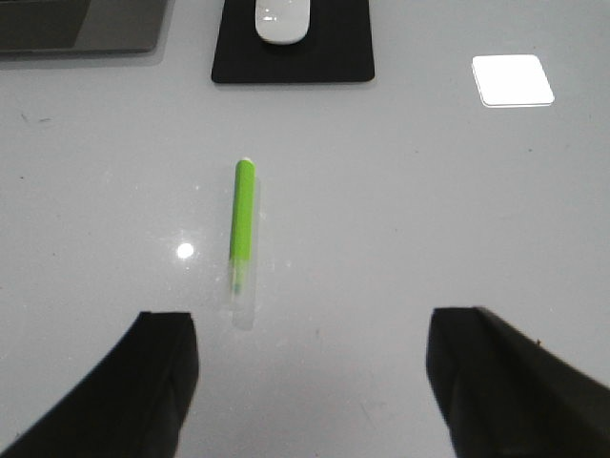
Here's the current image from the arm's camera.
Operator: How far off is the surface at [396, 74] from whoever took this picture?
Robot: About 471 millimetres.
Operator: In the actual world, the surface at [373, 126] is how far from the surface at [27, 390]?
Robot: About 340 millimetres.
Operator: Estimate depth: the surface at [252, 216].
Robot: About 384 millimetres.
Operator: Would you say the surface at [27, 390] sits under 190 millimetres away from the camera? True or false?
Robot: False.
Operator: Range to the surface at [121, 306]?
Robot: About 344 millimetres.
